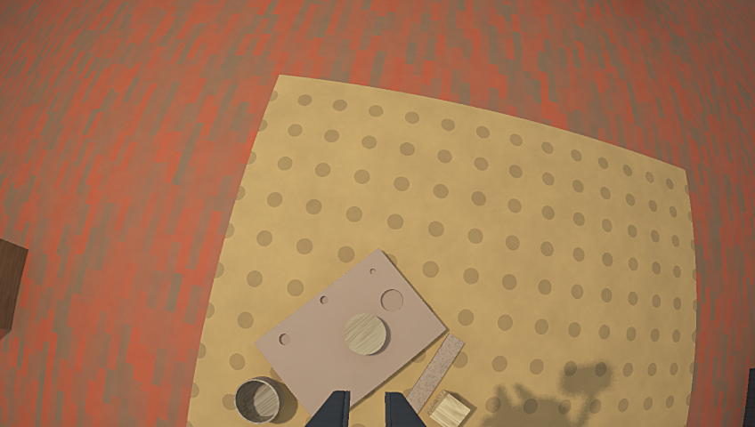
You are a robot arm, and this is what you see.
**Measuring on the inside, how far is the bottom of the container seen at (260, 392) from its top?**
4 cm

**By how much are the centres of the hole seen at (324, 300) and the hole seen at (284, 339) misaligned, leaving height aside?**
7 cm

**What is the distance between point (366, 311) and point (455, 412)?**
18 cm

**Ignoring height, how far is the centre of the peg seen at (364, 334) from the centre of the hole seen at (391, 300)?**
6 cm

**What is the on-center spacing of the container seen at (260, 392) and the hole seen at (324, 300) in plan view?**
16 cm

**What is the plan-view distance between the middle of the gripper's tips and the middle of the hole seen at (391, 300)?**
8 cm

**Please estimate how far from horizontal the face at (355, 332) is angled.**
0 deg

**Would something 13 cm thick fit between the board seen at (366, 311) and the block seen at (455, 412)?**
no

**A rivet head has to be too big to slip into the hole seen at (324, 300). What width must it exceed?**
1 cm

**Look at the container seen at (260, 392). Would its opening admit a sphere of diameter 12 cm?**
no

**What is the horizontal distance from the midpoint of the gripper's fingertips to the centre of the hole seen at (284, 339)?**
10 cm

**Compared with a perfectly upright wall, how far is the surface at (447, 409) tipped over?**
90 deg

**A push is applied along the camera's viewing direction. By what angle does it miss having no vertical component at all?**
72 deg

